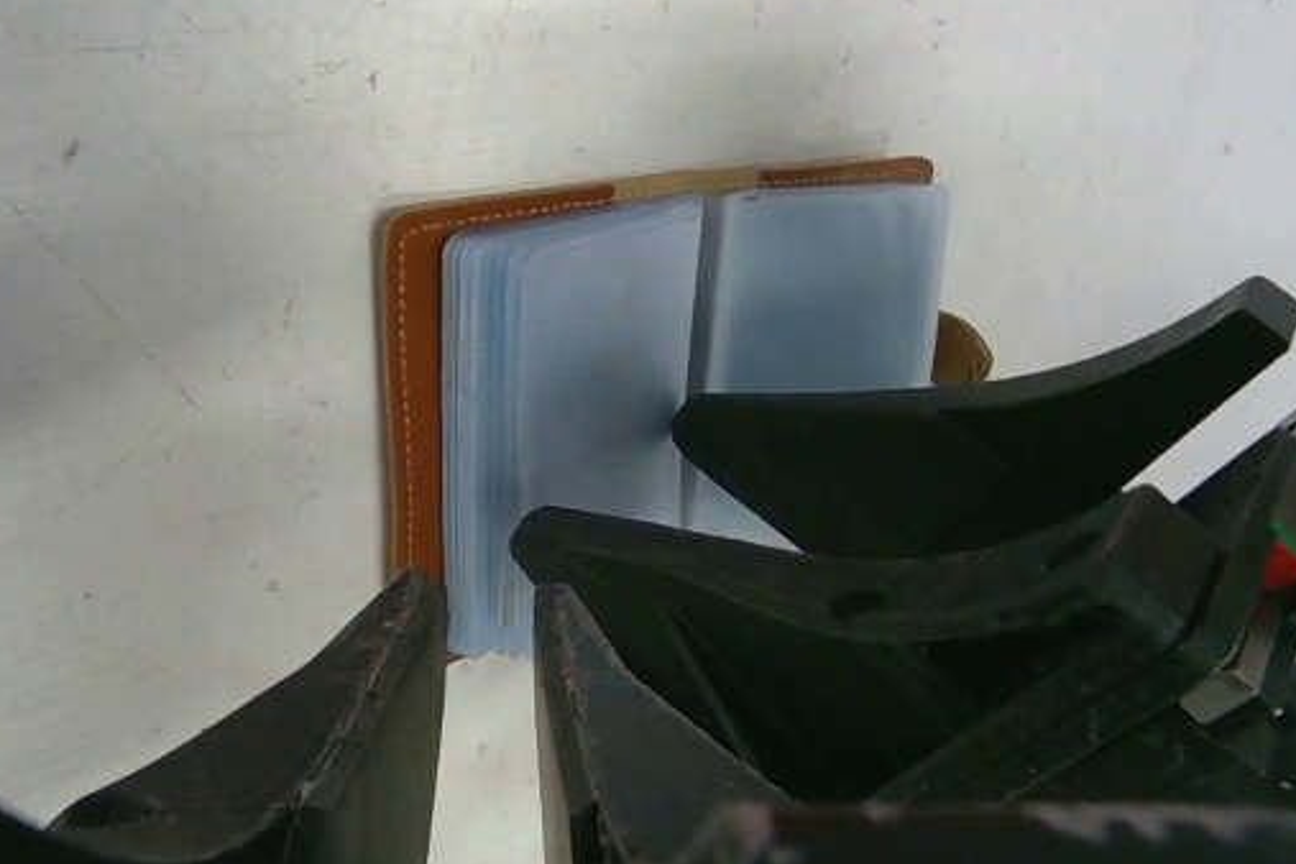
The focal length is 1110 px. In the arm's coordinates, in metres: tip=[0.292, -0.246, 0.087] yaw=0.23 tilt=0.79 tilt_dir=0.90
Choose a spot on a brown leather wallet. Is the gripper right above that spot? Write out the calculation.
Brown leather wallet: pixel (420, 226)
Going straight down, the gripper lands at: (236, 426)
Error right in the image ≈ 0.041 m
Error up in the image ≈ 0.033 m
Image right, in the arm's axes = (cos(yaw), sin(yaw)) = (cos(0.23), sin(0.23)) = (0.974, 0.228)
Image up, in the arm's axes = (-sin(yaw), cos(yaw)) = (-0.228, 0.974)
Move = error right · image right + error up · image up = 0.041 · (0.974, 0.228) + 0.033 · (-0.228, 0.974) = (0.032, 0.041) m
New position = tip + move = (0.292, -0.246) + (0.032, 0.041) = (0.324, -0.205) m
Distance to move = √(0.032² + 0.041²) = 0.052 m
Lined up (within 0.02 m)? 0.052 ≥ 0.02, so no
